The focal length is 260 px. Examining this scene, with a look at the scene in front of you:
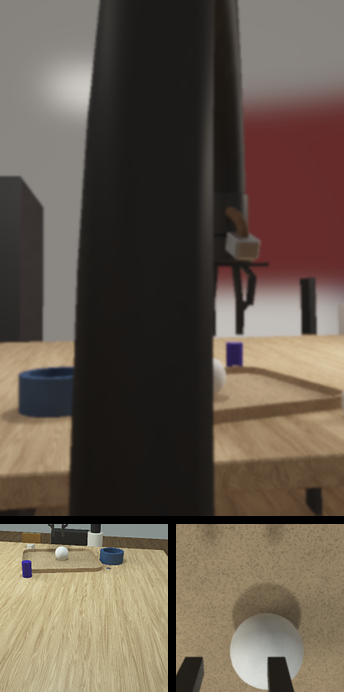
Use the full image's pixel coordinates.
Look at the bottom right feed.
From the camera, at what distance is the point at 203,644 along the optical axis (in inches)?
9.38

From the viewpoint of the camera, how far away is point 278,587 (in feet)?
0.697

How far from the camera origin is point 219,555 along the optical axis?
0.199 m

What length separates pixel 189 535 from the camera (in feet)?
0.629

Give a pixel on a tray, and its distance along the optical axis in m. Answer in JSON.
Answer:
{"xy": [276, 562], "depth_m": 0.202}

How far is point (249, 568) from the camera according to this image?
0.671 feet

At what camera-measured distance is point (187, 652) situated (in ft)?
0.795

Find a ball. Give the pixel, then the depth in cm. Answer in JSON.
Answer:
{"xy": [263, 644], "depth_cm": 17.9}

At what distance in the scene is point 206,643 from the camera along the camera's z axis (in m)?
0.238
